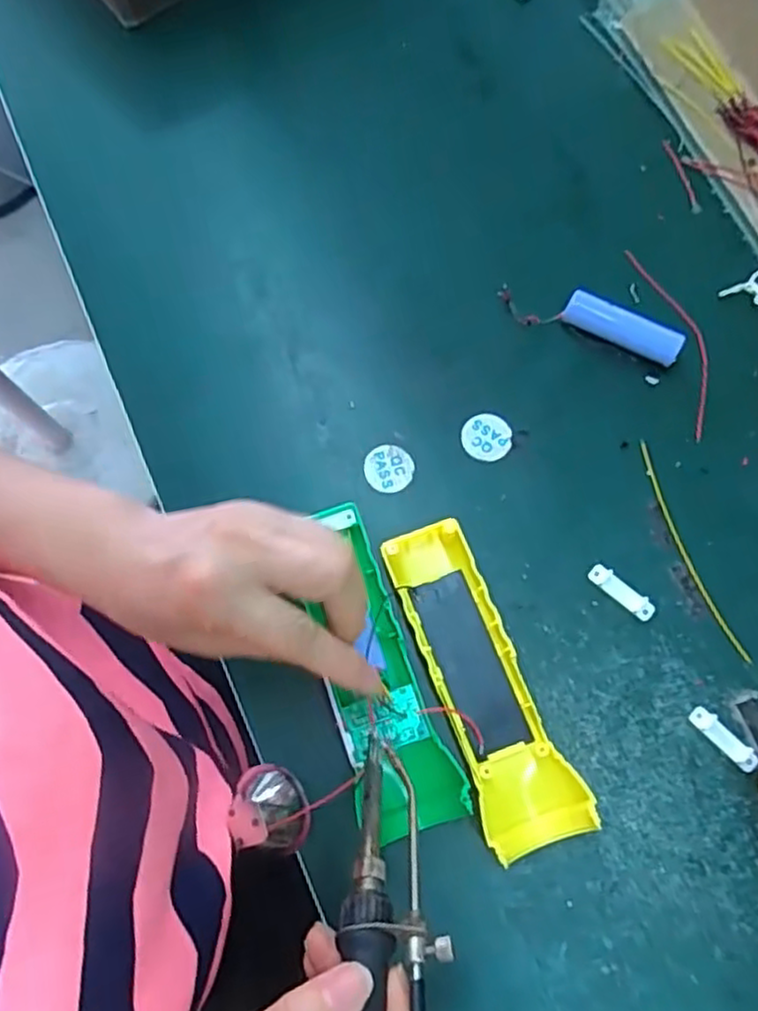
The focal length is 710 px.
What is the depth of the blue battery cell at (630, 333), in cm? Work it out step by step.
Endpoints: (566, 304), (680, 354)
Real size: about 7.0 cm
Size in the image = sqrt((680 - 566)^2 + (354 - 304)^2) = 124 px
Distance = focal length * real size / size in the image = 710 * 7.0 / 124 = 40.1 cm
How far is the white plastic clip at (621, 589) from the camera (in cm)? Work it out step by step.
Endpoints: (590, 568), (653, 617)
Real size: about 4.1 cm
Size in the image = sqrt((653 - 590)^2 + (617 - 568)^2) = 80 px
Distance = focal length * real size / size in the image = 710 * 4.1 / 80 = 36.4 cm
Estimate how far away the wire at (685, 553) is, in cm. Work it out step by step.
Endpoints: (639, 443), (748, 664)
Real size: about 13.0 cm
Size in the image = sqrt((748 - 639)^2 + (664 - 443)^2) = 246 px
Distance = focal length * real size / size in the image = 710 * 13.0 / 246 = 37.5 cm
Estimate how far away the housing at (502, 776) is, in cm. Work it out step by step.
Endpoints: (423, 526), (550, 844)
Real size: about 17.0 cm
Size in the image = sqrt((550 - 423)^2 + (844 - 526)^2) = 342 px
Distance = focal length * real size / size in the image = 710 * 17.0 / 342 = 35.3 cm
